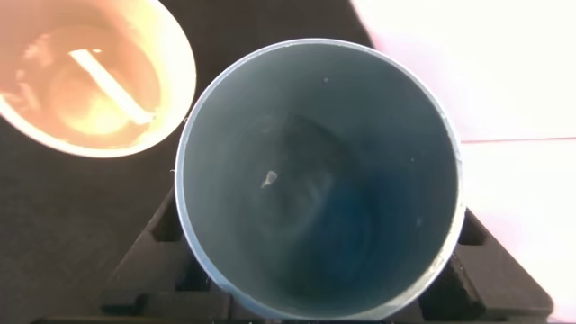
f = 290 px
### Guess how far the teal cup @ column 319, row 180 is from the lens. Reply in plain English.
Seen from the camera, the teal cup @ column 319, row 180 lies at a depth of 123 mm.

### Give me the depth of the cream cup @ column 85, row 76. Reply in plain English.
The image puts the cream cup @ column 85, row 76 at a depth of 183 mm.

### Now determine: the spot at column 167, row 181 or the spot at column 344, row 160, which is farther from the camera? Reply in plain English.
For the spot at column 167, row 181 versus the spot at column 344, row 160, the deeper object is the spot at column 167, row 181.

